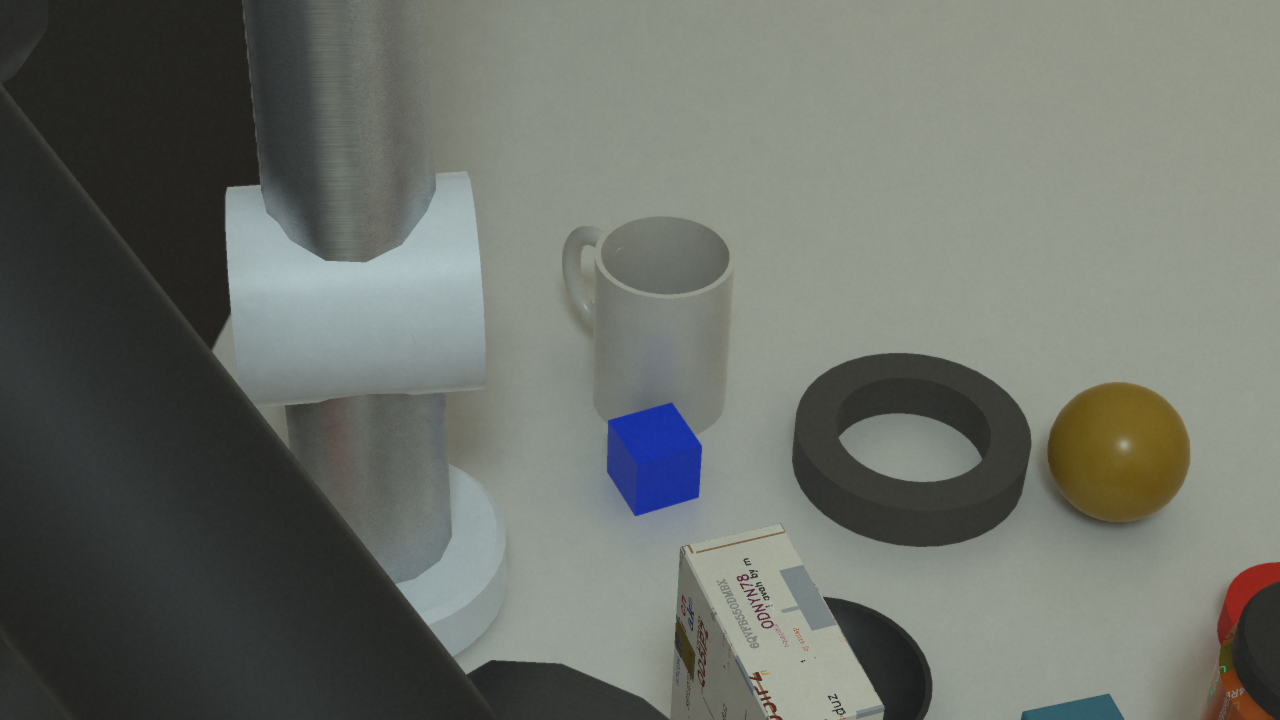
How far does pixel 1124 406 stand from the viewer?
94.9cm

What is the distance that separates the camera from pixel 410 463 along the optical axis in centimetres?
85.3

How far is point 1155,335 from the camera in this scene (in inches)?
43.13

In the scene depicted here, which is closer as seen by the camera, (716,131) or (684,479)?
(684,479)

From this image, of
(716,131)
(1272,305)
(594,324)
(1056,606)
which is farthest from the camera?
(716,131)

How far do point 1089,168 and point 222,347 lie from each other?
1.704 feet

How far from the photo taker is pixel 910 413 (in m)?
1.04

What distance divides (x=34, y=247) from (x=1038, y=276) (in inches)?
31.98

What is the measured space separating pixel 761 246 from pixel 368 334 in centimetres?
40.1

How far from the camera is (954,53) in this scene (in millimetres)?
1311

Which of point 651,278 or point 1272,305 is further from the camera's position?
point 1272,305

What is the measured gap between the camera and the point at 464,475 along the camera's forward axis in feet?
3.11

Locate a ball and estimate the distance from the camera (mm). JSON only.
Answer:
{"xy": [1118, 452], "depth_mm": 941}

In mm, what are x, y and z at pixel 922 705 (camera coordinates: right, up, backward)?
(121, -147, -871)

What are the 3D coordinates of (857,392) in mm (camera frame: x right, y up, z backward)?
(109, -16, -1020)

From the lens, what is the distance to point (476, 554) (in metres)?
0.91

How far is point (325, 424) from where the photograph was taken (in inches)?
32.77

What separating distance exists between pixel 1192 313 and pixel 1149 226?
8.0 cm

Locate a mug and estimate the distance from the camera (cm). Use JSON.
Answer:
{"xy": [653, 328], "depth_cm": 97.4}
